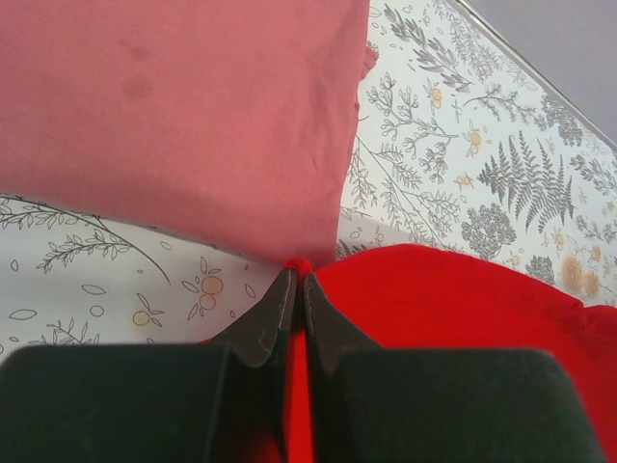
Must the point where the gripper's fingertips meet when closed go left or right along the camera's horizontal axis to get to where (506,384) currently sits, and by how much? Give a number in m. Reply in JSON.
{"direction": "right", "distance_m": 0.019}

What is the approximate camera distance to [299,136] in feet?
0.766

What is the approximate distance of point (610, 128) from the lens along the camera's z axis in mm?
467

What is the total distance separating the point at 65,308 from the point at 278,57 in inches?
7.31

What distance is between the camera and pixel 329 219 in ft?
0.790

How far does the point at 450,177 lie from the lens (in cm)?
32.6

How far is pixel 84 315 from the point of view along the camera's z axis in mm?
193

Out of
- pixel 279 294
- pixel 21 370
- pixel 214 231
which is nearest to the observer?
pixel 21 370

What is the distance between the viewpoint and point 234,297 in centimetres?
23.1

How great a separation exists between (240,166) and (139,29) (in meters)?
0.085

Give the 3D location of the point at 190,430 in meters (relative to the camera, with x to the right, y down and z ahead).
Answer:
(-0.009, 0.016, 0.030)

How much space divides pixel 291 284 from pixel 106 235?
0.125 meters

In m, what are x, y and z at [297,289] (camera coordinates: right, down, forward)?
(-0.001, 0.018, 0.127)

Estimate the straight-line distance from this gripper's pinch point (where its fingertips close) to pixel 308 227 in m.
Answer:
0.087

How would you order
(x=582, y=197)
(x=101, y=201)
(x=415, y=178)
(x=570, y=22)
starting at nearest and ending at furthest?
(x=101, y=201), (x=415, y=178), (x=570, y=22), (x=582, y=197)

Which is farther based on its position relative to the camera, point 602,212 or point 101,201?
point 602,212

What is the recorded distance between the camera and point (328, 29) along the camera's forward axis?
25.3cm

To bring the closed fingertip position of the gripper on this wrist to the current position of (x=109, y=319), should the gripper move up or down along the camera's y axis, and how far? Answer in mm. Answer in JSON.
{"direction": "down", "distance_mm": 27}

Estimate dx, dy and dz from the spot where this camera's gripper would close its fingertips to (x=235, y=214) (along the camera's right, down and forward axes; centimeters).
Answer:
(-3.4, -2.9, 5.7)

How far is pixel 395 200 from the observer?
0.295 m

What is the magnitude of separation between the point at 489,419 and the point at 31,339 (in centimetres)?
21.4

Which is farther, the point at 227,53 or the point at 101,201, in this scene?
the point at 227,53

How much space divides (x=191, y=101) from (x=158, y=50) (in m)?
0.030

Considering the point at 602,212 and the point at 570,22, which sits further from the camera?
the point at 602,212

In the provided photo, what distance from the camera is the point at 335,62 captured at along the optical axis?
251 mm

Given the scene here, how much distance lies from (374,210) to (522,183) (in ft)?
0.622

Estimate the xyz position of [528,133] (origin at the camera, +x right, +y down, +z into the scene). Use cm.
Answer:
(23.5, -10.4, 38.5)
